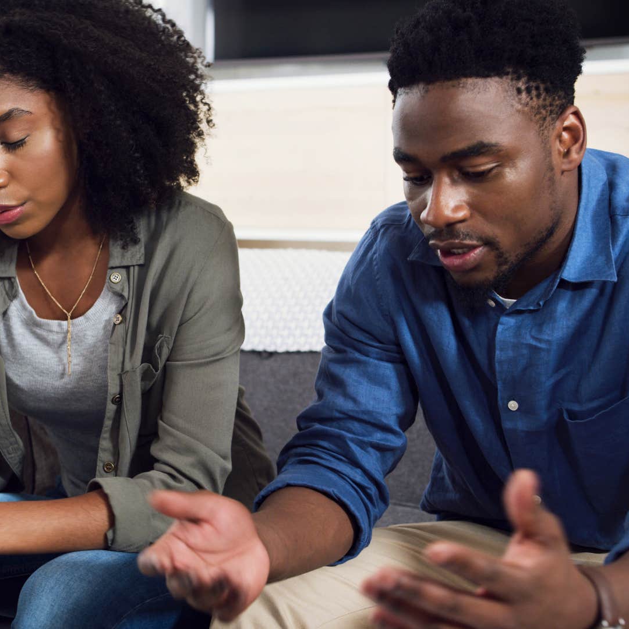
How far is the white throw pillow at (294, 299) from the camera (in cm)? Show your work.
Opposite edges: (238, 254), (351, 254)
Actual size ≈ 22.0 cm
Size in the image = 351 − 238 = 113 px
Focal length ≈ 940 px
Distance from the camera = focal length × actual size / size in the image = 940 × 22.0 / 113 = 183.0 cm
